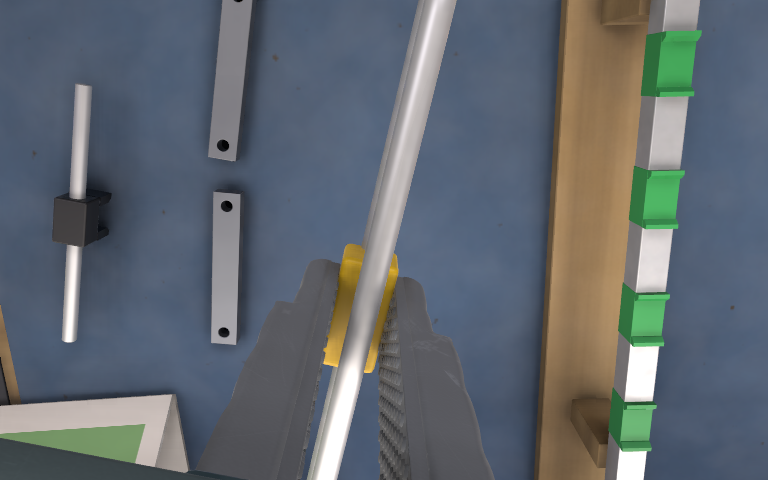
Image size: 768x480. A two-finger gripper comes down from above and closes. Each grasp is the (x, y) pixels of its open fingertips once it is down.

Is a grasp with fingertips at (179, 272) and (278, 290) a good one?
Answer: Yes

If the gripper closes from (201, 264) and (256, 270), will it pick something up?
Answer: Yes

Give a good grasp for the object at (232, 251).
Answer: [[197, 264], [261, 269]]

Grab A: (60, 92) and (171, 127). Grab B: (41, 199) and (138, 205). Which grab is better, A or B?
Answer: B

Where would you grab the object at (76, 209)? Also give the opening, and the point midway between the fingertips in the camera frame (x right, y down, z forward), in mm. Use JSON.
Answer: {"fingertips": [[35, 207], [140, 242]], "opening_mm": 63, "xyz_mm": [-174, -9, 337]}

